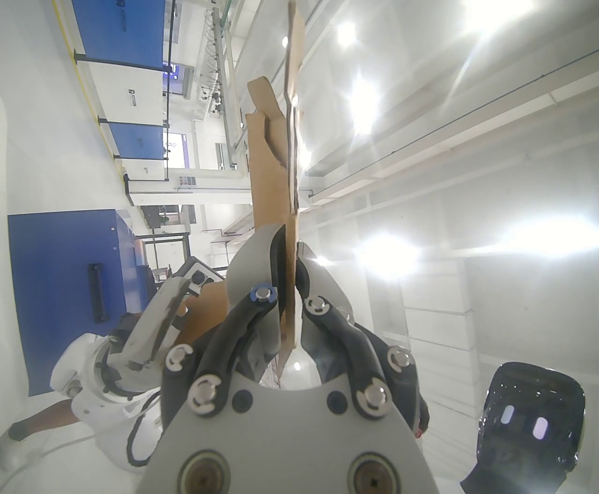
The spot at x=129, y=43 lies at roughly 247 cm from the camera.
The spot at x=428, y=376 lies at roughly 391 cm from the camera.
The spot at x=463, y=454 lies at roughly 331 cm from the camera.
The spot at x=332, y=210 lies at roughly 562 cm from the camera.
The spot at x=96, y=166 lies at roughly 336 cm from the camera.
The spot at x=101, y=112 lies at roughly 344 cm from the camera.
